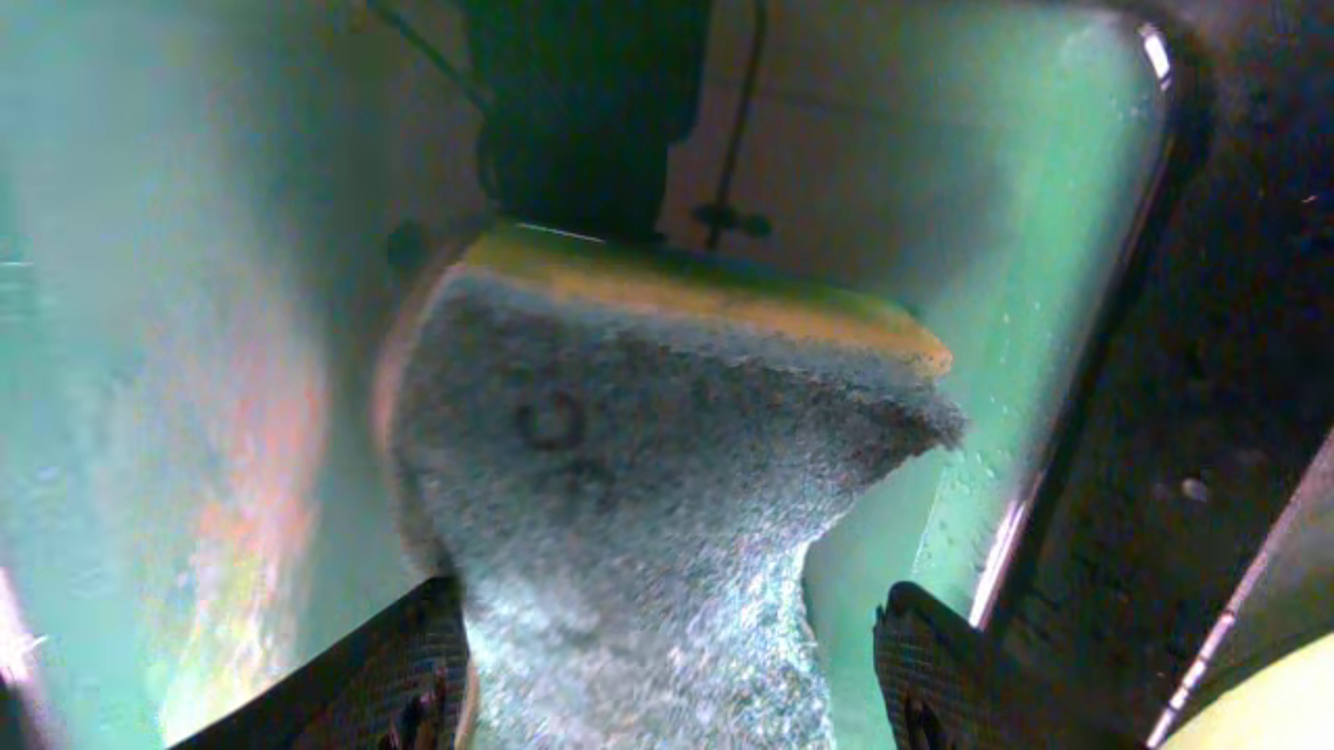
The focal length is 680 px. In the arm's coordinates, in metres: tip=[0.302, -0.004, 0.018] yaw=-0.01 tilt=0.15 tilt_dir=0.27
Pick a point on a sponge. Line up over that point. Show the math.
Sponge: at (649, 459)
Going straight down, the gripper lands at: (665, 616)
Gap right in the image ≈ -0.003 m
Gap up in the image ≈ 0.030 m
Image right, in the arm's axes = (cos(yaw), sin(yaw)) = (cos(-0.01), sin(-0.01)) = (1.000, -0.010)
Image up, in the arm's axes = (-sin(yaw), cos(yaw)) = (0.010, 1.000)
Move = gap right × image right + gap up × image up = -0.003 × (1.000, -0.010) + 0.030 × (0.010, 1.000) = (-0.003, 0.030) m
New position = tip + move = (0.302, -0.004) + (-0.003, 0.030) = (0.299, 0.026) m
Distance to move = √((-0.003)² + 0.030²) = 0.030 m
Already lined up (within 0.02 m)? 0.030 ≥ 0.02, so no
